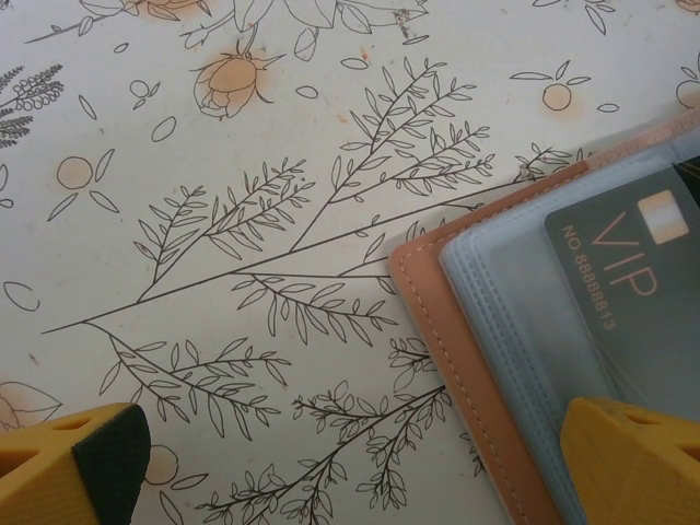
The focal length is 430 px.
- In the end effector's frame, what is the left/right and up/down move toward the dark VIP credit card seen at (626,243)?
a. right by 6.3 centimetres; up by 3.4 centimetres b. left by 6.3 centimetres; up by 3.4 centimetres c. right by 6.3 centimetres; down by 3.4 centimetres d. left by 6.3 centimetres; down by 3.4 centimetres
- a.
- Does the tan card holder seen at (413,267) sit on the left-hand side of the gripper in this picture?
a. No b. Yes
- a.
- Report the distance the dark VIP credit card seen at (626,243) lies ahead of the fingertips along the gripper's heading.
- 2.2 centimetres.
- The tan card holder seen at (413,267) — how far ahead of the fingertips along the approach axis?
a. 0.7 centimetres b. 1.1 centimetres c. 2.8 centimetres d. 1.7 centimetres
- c.
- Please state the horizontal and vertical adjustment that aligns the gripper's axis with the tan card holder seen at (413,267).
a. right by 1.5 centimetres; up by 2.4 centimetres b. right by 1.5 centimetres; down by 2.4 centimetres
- a.
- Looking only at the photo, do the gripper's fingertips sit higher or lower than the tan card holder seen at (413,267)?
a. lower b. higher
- a.
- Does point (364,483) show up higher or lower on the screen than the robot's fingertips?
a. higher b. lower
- b.
